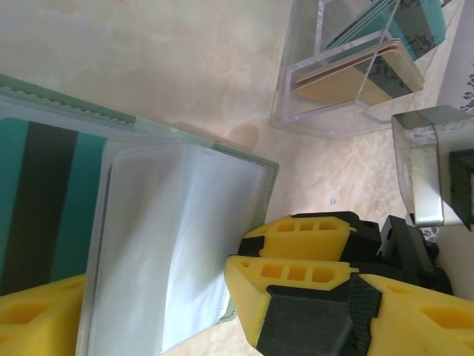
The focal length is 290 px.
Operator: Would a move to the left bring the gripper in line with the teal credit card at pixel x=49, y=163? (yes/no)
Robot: yes
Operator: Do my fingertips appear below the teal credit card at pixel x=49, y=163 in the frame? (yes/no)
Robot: Yes.
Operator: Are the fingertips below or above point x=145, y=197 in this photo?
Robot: The fingertips appear below point x=145, y=197 in the photo.
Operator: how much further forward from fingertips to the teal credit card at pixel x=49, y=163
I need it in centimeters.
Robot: Around 1.1 centimeters to go.
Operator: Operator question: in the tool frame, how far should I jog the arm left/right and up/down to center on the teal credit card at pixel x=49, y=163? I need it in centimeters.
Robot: It's 5.6 centimeters left and 3.8 centimeters up.
